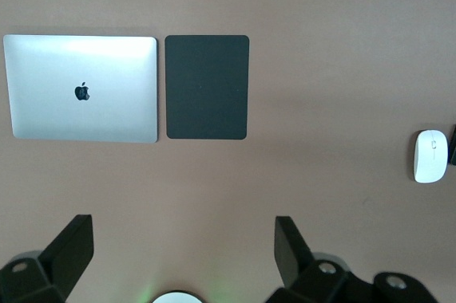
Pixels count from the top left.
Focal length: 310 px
Can you estimate how wide the laptop actually is? 21.0 centimeters
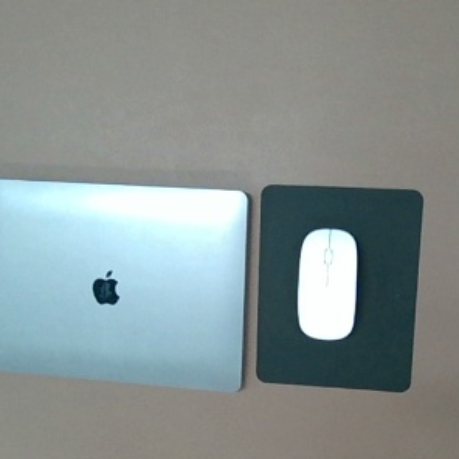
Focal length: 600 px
Can you estimate how wide the white mouse actually is? 5.9 centimeters
